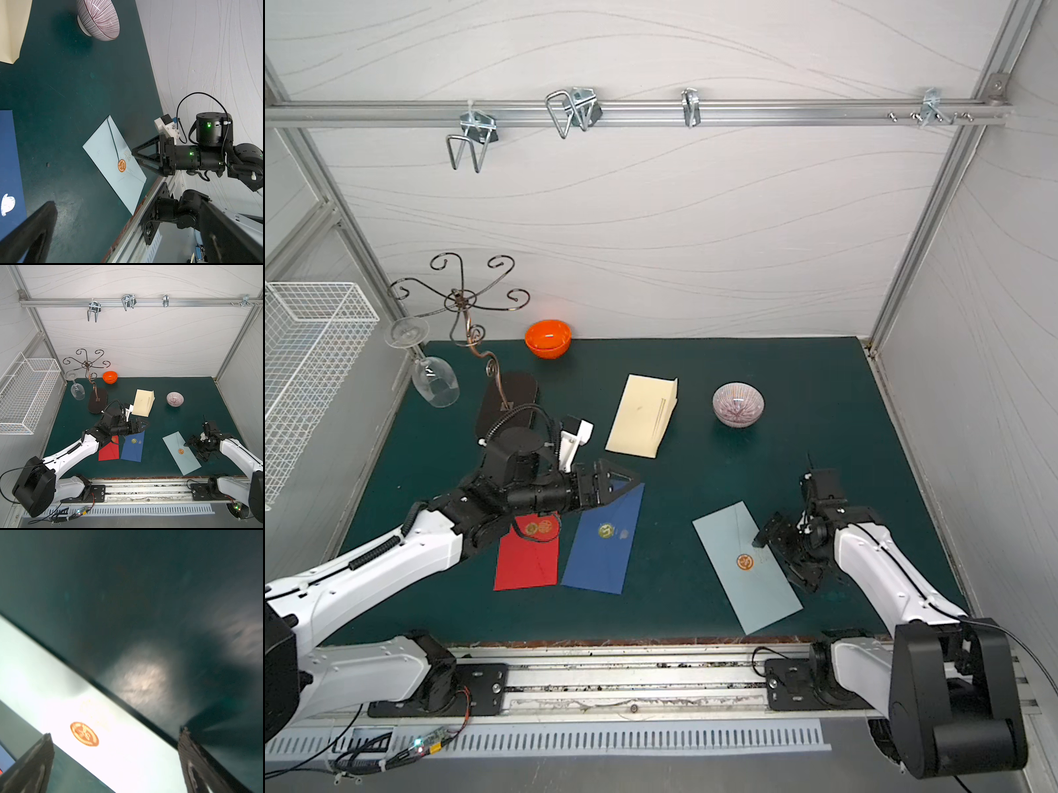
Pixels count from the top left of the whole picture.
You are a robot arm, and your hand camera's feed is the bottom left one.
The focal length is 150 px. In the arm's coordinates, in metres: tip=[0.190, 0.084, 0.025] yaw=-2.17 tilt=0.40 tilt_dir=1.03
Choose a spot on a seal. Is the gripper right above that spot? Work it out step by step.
Seal: pixel (84, 734)
Where the gripper would land: (123, 720)
Offset right in the image ≈ -0.037 m
Offset up in the image ≈ -0.034 m
Image right, in the arm's axes = (cos(yaw), sin(yaw)) = (cos(-2.17), sin(-2.17)) = (-0.564, -0.826)
Image up, in the arm's axes = (-sin(yaw), cos(yaw)) = (0.826, -0.564)
Move = offset right × image right + offset up × image up = -0.037 × (-0.564, -0.826) + (-0.034) × (0.826, -0.564) = (-0.007, 0.050) m
Goal = tip + move = (0.190, 0.084) + (-0.007, 0.050) = (0.183, 0.134) m
Length of the move = √((-0.007)² + 0.050²) = 0.050 m
Lined up (within 0.02 m)? 0.050 ≥ 0.02, so no
